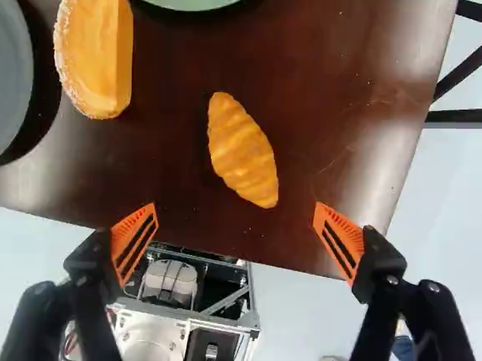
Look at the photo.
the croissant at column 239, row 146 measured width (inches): 2.6
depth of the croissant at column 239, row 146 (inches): 8.1
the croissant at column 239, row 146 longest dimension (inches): 4.6
